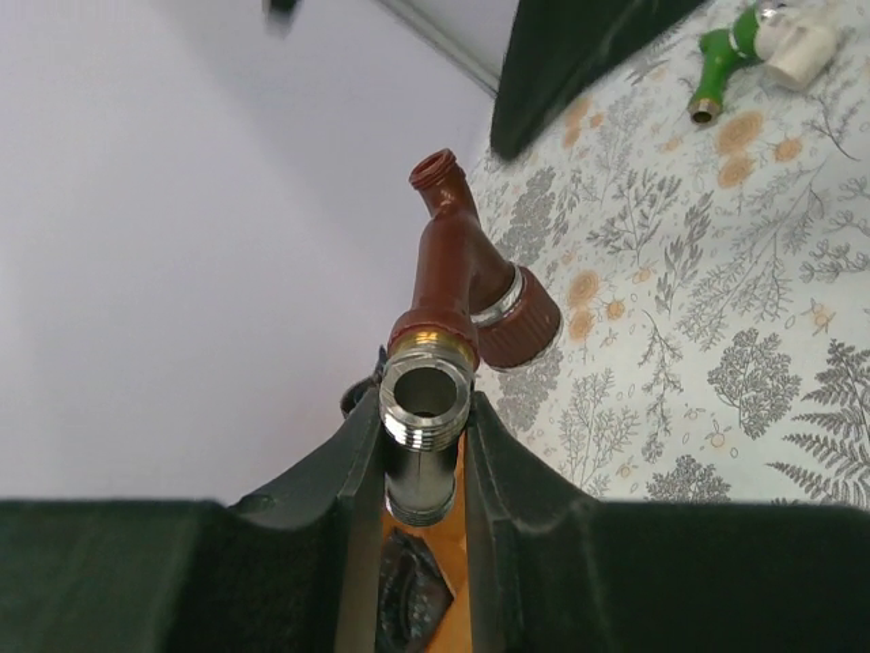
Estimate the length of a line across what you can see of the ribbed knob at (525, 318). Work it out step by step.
Physical size ≈ 3.6 cm
Edges: (493, 366), (545, 291)
Apparent size = √((545 − 493)² + (366 − 291)²) = 91 px
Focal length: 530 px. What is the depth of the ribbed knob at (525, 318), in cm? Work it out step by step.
Depth = focal length × physical size ÷ apparent size = 530 × 3.6 ÷ 91 = 21.0 cm
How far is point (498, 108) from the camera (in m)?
0.16
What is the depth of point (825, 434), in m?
0.29
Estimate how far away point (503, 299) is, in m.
0.20
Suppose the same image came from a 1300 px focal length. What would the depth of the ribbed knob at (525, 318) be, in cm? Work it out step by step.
Depth = focal length × physical size ÷ apparent size = 1300 × 3.6 ÷ 91 = 51.4 cm
